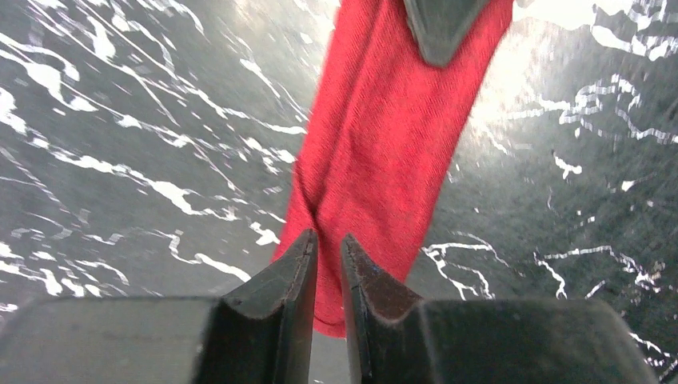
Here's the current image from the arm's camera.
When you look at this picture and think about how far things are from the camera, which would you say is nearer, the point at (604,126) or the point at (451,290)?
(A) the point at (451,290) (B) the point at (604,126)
(B)
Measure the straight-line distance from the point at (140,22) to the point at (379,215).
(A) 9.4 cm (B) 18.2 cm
(B)
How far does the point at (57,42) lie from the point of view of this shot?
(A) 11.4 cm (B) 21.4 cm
(B)
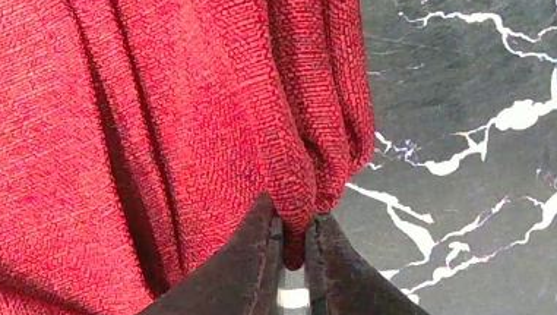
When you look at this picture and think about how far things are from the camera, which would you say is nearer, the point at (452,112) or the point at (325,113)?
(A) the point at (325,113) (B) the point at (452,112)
(A)
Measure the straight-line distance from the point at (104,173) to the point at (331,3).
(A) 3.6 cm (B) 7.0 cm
(B)
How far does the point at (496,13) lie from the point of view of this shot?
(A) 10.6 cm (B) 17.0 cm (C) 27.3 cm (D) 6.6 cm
(B)
